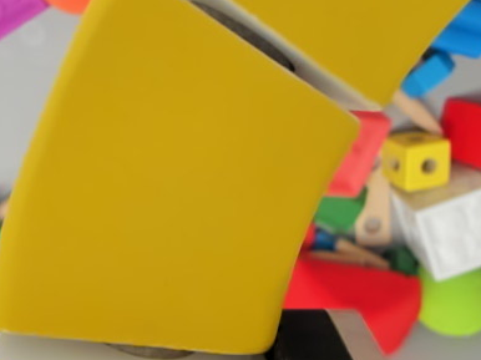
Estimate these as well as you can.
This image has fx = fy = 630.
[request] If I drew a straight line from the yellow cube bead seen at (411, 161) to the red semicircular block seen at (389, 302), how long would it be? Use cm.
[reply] approx 9.6 centimeters
